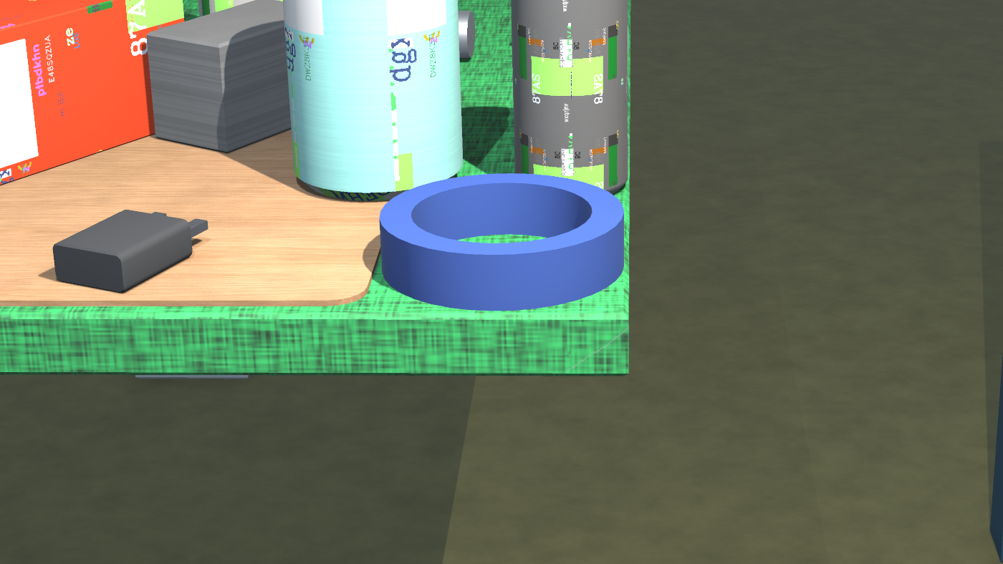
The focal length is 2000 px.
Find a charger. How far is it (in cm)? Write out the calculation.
Position in the image: (125, 250)
Endpoints: (61, 281), (185, 220)
Apparent size = √((185 − 61)² + (281 − 220)²) = 138 px
Actual size ≈ 5.8 cm
Depth = focal length × actual size ÷ apparent size = 2000 × 5.8 ÷ 138 = 84.1 cm
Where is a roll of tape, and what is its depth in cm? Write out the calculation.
Position in the image: (506, 265)
Endpoints: (380, 245), (623, 238)
Apparent size = √((623 − 380)² + (245 − 238)²) = 243 px
Actual size ≈ 10.0 cm
Depth = focal length × actual size ÷ apparent size = 2000 × 10.0 ÷ 243 = 82.3 cm
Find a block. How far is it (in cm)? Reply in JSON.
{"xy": [221, 77], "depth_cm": 98.0}
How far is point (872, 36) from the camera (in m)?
4.802
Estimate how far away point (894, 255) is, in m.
3.426
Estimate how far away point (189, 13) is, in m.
1.282
